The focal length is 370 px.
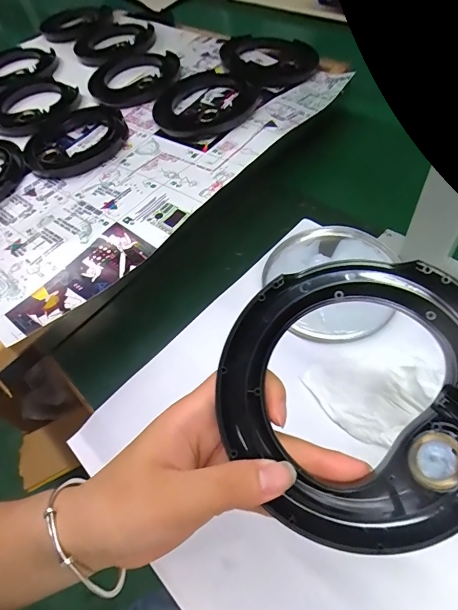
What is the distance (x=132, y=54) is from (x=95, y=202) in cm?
29.8

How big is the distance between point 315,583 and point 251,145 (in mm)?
396

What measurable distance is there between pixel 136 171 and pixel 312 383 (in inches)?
11.76

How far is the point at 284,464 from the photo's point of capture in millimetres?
171

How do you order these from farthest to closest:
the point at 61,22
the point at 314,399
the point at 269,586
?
the point at 61,22 > the point at 314,399 > the point at 269,586

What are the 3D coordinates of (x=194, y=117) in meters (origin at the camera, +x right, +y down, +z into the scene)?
(-0.043, -0.233, 0.465)

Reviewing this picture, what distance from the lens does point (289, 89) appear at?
1.584 ft

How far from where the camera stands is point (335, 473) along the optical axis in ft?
0.580

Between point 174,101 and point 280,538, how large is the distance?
48.4 cm

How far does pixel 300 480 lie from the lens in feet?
0.571

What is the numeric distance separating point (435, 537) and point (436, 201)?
24.4 cm

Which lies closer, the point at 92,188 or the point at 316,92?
the point at 92,188

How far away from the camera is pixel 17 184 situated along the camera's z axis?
44.5 cm

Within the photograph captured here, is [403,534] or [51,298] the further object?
[51,298]

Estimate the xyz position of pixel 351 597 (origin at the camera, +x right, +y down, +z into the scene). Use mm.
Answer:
(78, 188, 240)

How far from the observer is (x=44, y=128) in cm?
50.0

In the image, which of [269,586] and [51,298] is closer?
[269,586]

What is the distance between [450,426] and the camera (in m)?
0.165

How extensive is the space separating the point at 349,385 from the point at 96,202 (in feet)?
1.013

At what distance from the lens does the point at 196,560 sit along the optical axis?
0.262 metres

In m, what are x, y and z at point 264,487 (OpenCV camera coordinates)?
(0.016, 0.080, 0.164)

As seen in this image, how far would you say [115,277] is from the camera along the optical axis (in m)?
0.332

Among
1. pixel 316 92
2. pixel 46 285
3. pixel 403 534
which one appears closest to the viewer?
pixel 403 534
